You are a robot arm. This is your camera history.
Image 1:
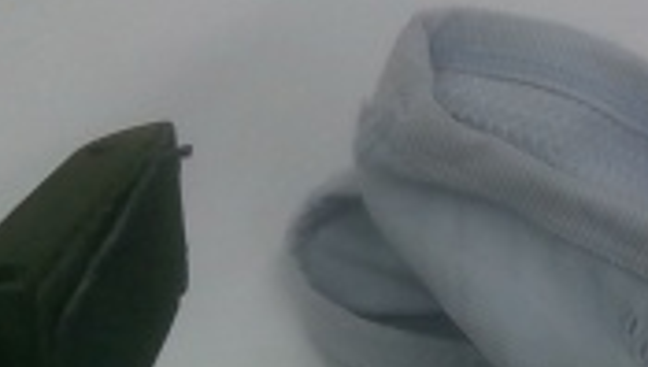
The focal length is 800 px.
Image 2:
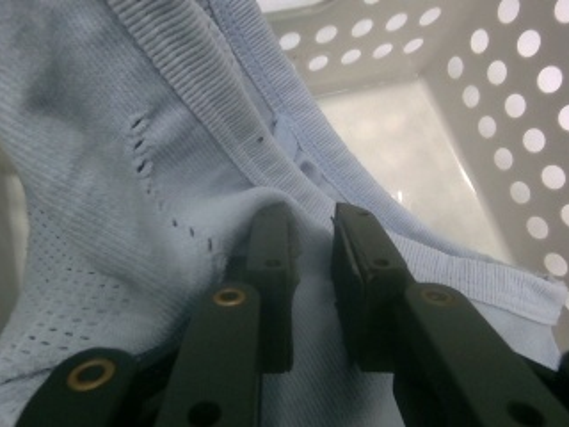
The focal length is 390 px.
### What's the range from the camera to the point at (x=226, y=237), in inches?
Its depth is about 4in.

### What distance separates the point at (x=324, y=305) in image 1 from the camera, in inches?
Estimated at 8in.

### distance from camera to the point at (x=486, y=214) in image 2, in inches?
Roughly 7in.

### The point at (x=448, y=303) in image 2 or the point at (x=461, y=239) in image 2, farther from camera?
That would be the point at (x=461, y=239) in image 2.

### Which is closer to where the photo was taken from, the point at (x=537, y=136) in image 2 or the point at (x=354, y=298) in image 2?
Should be the point at (x=354, y=298) in image 2.

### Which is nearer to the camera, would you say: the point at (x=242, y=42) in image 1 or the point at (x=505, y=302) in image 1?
It's the point at (x=505, y=302) in image 1.

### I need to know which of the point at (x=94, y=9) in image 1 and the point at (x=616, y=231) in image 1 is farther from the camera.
It would be the point at (x=94, y=9) in image 1.

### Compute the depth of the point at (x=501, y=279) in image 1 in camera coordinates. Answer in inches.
It's about 7in away.

